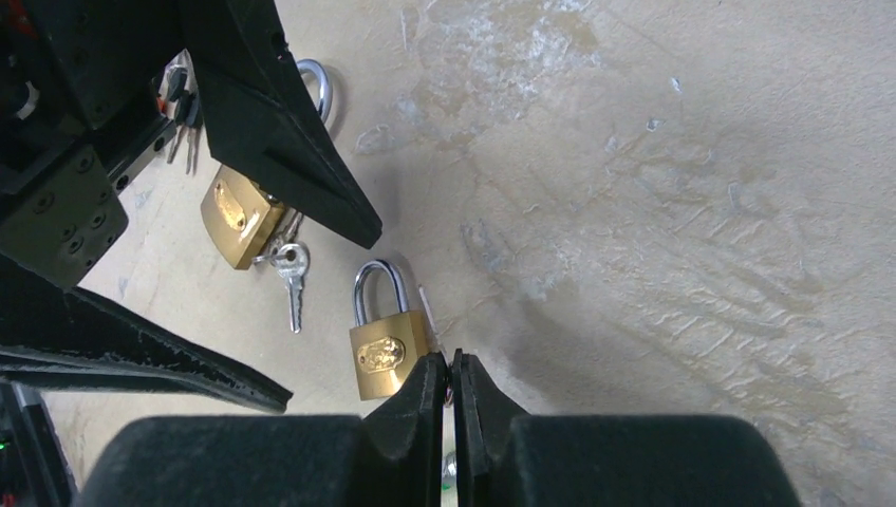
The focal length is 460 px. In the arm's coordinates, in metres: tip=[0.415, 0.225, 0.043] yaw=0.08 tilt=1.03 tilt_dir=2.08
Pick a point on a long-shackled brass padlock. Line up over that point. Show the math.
Long-shackled brass padlock: pixel (390, 345)
Where the gripper would land: (493, 366)
Error right in the image ≈ -0.040 m
Error up in the image ≈ 0.007 m
Image right, in the arm's axes = (cos(yaw), sin(yaw)) = (cos(0.08), sin(0.08)) = (0.997, 0.080)
Image up, in the arm's axes = (-sin(yaw), cos(yaw)) = (-0.080, 0.997)
Move = error right × image right + error up × image up = -0.040 × (0.997, 0.080) + 0.007 × (-0.080, 0.997) = (-0.040, 0.004) m
Goal = tip + move = (0.415, 0.225) + (-0.040, 0.004) = (0.375, 0.229) m
Length of the move = √((-0.040)² + 0.004²) = 0.040 m
Lined up before the move (within 0.02 m)? 0.040 ≥ 0.02, so no
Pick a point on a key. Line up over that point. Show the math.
Key: pixel (291, 266)
Where the gripper would land: (493, 366)
Error right in the image ≈ -0.116 m
Error up in the image ≈ 0.047 m
Image right, in the arm's axes = (cos(yaw), sin(yaw)) = (cos(0.08), sin(0.08)) = (0.997, 0.080)
Image up, in the arm's axes = (-sin(yaw), cos(yaw)) = (-0.080, 0.997)
Move = error right × image right + error up × image up = -0.116 × (0.997, 0.080) + 0.047 × (-0.080, 0.997) = (-0.119, 0.038) m
Goal = tip + move = (0.415, 0.225) + (-0.119, 0.038) = (0.296, 0.263) m
Length of the move = √((-0.119)² + 0.038²) = 0.125 m
Lined up before the move (within 0.02 m)? 0.125 ≥ 0.02, so no
